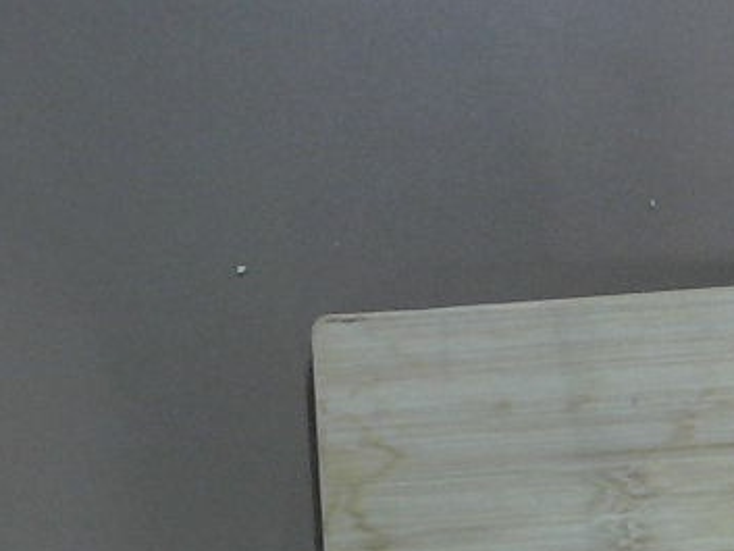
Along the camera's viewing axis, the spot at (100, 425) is 0.253m out.
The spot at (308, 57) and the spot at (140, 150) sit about 0.052m from each other.
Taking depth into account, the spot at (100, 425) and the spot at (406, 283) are 0.088m apart.
